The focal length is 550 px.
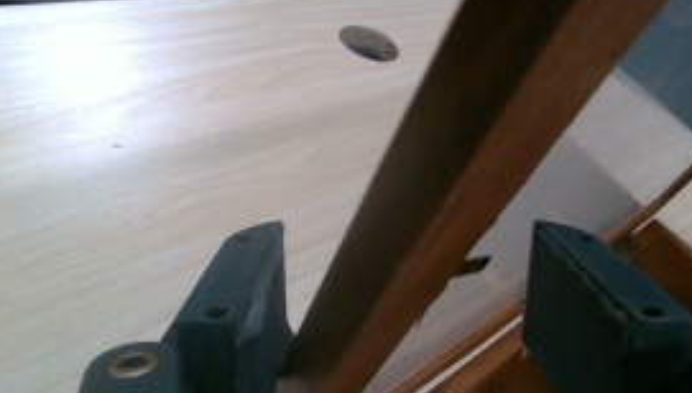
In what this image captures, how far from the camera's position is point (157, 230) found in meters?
0.25

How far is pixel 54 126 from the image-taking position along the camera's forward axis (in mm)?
279

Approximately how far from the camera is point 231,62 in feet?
1.20

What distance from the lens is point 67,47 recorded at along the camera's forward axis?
0.33 m

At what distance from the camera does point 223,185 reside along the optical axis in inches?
11.26

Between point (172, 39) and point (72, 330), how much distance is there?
0.22 metres

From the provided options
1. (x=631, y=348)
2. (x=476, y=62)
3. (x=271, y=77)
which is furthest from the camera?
(x=271, y=77)

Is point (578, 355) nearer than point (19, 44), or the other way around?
point (578, 355)

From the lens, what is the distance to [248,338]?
0.245ft

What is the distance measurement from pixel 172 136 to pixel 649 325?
272mm

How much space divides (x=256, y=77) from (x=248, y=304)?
30.3cm

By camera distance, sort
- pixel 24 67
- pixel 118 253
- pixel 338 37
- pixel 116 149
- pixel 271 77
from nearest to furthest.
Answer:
pixel 118 253, pixel 116 149, pixel 24 67, pixel 271 77, pixel 338 37

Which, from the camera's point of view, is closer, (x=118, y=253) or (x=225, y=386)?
(x=225, y=386)

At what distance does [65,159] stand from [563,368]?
252 mm

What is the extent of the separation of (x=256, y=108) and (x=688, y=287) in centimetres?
25.9

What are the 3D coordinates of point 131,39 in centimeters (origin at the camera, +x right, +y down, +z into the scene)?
(-13.3, -9.7, 34.9)

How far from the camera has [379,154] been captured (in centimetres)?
34.6

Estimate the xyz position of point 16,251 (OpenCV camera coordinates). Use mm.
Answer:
(-135, 23, 225)

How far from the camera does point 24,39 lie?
1.043 ft

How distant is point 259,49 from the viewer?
1.262ft

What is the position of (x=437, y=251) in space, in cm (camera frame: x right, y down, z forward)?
(1.0, 0.6, 5.9)

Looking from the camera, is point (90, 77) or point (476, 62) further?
point (90, 77)
